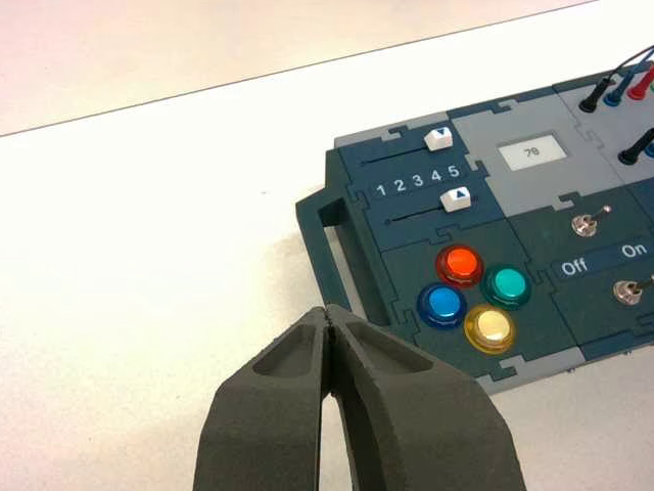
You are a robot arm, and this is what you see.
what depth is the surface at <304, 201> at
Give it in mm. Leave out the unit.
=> 335
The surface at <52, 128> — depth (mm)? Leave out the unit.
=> 467
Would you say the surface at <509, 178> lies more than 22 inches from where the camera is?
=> nope
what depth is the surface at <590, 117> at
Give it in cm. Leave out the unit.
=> 37.7
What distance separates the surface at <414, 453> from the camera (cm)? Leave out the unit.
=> 7.0
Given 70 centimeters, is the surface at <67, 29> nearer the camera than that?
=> yep
